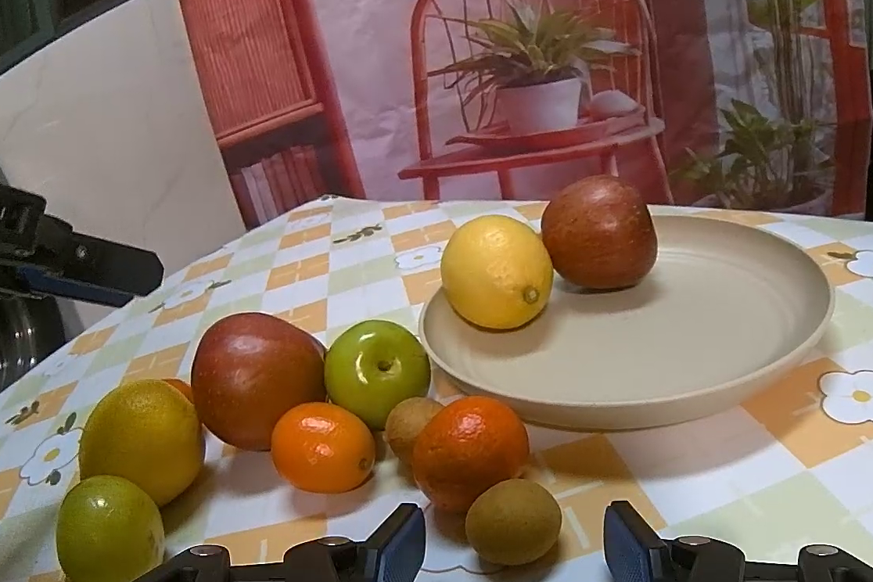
Which would the camera see as farther away: the green apple at (377, 364) or the dark red apple at (599, 234)? dark red apple
I'd like to know the width of the yellow lemon at (494, 262). (in inches) 2.2
How far would I have to move to get from the beige plate at (734, 305) to the green apple at (377, 364) in a straight line, in inches? 6.8
